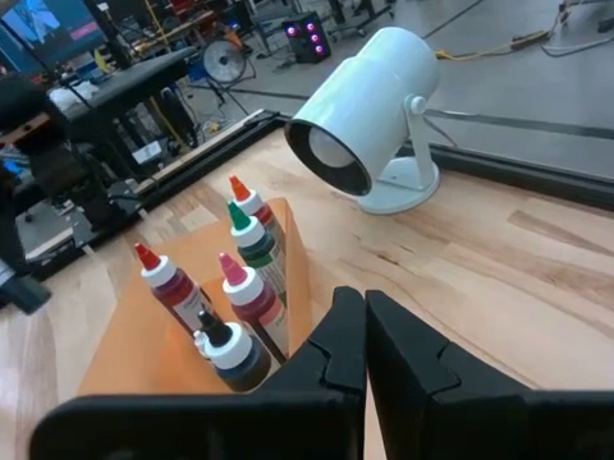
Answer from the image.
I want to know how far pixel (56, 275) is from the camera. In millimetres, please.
It's roughly 709 millimeters from the lens.
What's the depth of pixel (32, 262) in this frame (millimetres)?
Pixel (32, 262) sits about 708 millimeters away.
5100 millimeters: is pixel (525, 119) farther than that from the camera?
no
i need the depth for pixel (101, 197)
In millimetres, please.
Looks like 716 millimeters.
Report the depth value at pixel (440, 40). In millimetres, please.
3665 millimeters.
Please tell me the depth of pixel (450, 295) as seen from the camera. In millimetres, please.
Pixel (450, 295) sits about 347 millimeters away.
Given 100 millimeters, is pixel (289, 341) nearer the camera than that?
no
